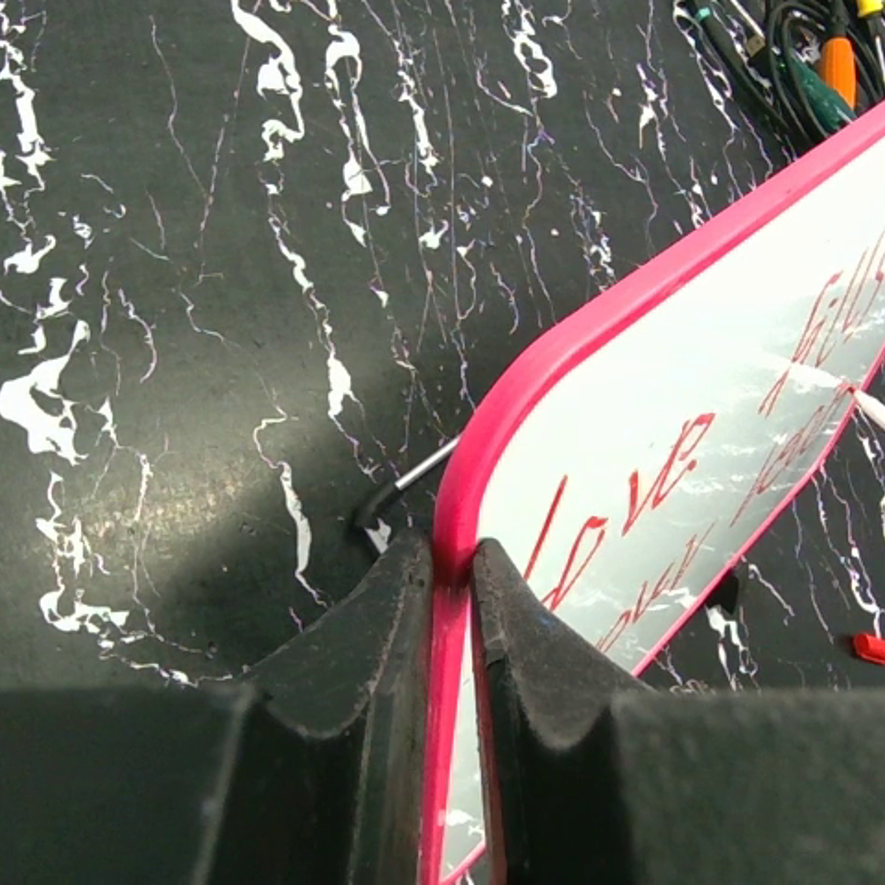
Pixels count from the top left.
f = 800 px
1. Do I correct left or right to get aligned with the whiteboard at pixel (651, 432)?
right
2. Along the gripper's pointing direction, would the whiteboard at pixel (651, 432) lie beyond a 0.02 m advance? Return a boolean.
true
